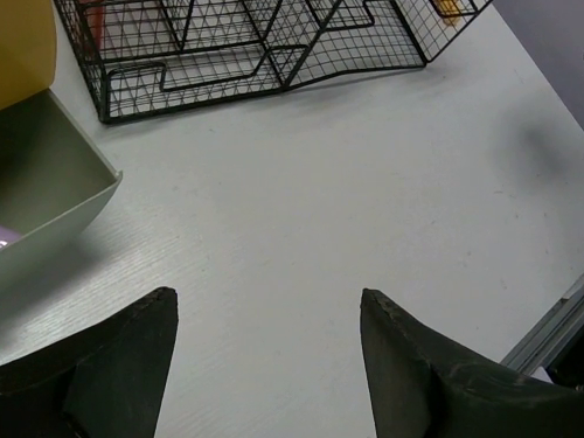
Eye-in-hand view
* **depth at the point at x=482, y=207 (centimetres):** 53.6
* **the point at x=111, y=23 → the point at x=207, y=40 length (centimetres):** 9.0
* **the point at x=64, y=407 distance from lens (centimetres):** 7.3
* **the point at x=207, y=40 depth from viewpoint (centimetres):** 46.4
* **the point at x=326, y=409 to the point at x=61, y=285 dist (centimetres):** 23.2
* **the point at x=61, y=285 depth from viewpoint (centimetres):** 33.1
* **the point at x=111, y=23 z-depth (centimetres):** 42.5
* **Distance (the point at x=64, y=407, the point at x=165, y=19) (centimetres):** 44.8
